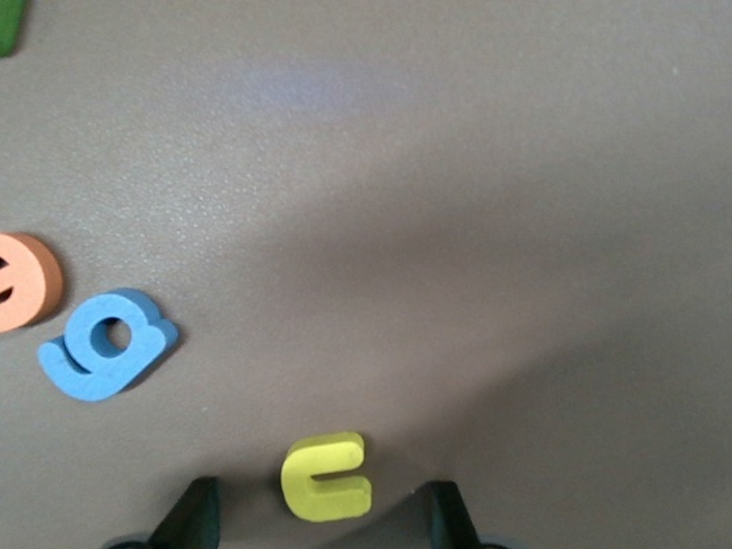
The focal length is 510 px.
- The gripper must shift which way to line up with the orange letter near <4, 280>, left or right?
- left
